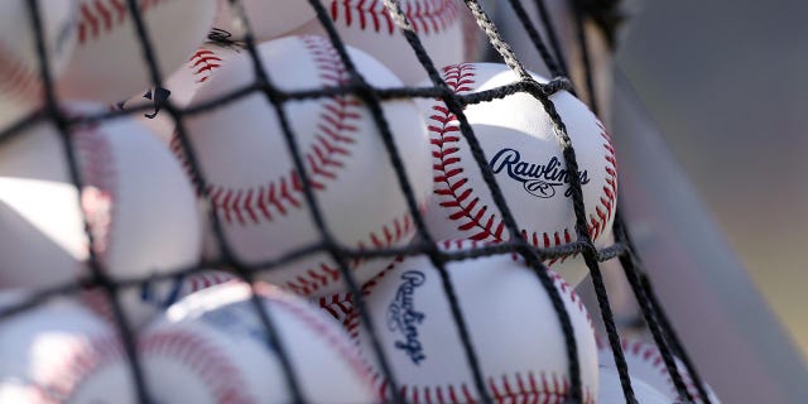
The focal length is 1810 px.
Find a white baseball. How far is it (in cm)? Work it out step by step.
Position in the image: (326, 158)
Edges: (237, 57), (376, 269)
Apparent size = √((376 − 237)² + (269 − 57)²) = 254 px
True size ≈ 7.2 cm
Distance = focal length × true size / apparent size = 1810 × 7.2 / 254 = 51.3 cm
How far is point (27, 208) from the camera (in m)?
0.473
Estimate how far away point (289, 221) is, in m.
0.510
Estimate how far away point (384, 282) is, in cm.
53.2
